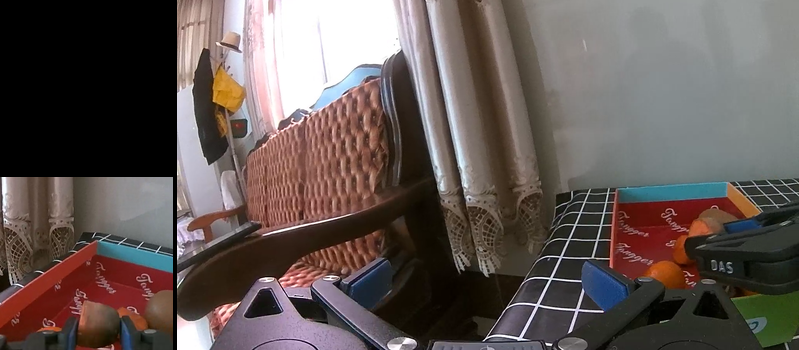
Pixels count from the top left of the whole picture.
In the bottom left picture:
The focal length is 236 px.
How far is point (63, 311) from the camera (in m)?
0.268
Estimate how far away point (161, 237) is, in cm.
50.0
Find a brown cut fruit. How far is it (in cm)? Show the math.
Pixel: (97, 325)
Edges: (95, 347), (102, 304)
Apparent size = sqrt((102 - 95)^2 + (347 - 304)^2) = 44 px
Actual size: about 2.5 cm
Distance from the camera = focal length * actual size / apparent size = 236 * 2.5 / 44 = 13.4 cm
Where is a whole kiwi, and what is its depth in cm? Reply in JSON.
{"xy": [172, 315], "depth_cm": 20.9}
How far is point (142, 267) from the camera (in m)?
0.304
